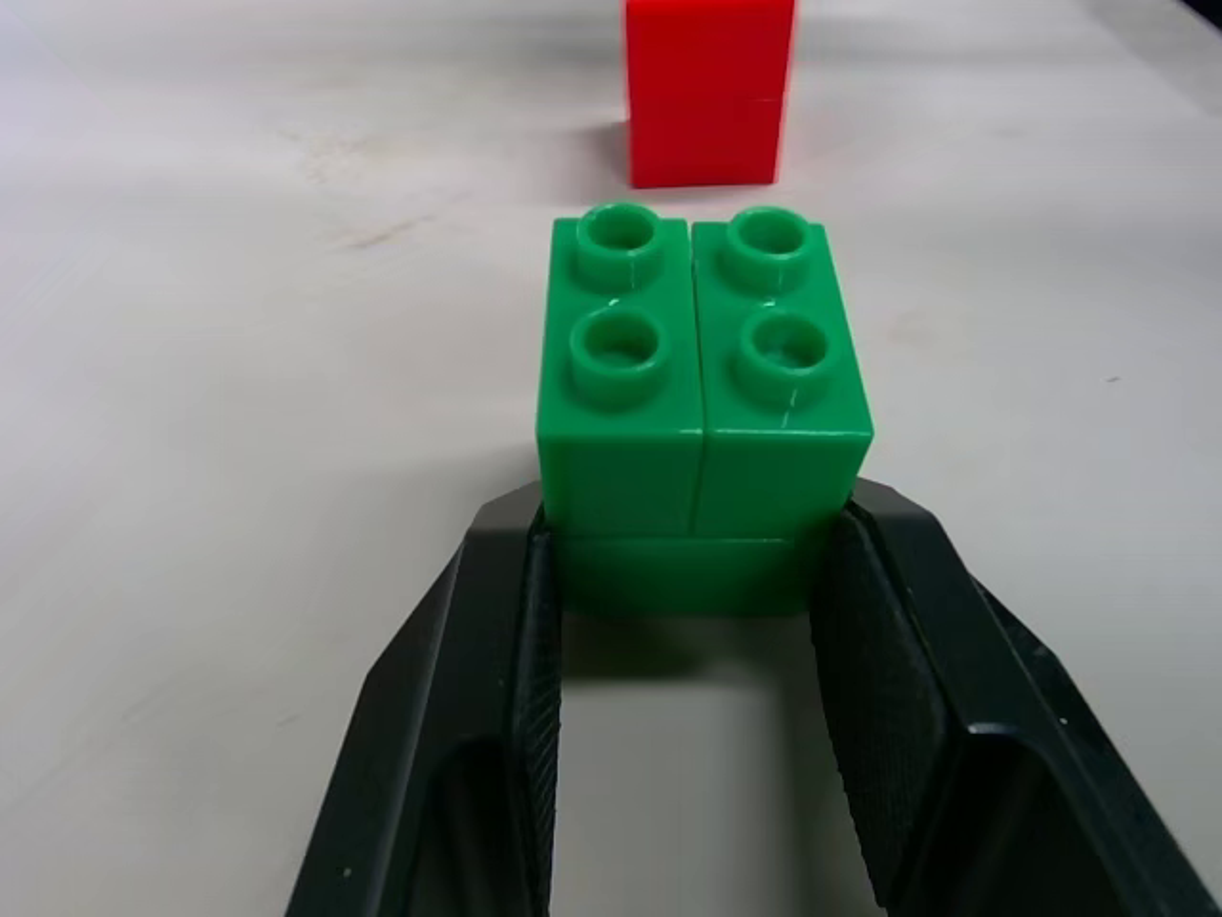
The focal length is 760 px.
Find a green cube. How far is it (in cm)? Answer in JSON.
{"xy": [621, 405], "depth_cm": 7.5}
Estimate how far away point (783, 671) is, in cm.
9.1
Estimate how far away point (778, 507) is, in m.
0.081
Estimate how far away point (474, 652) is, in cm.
6.4
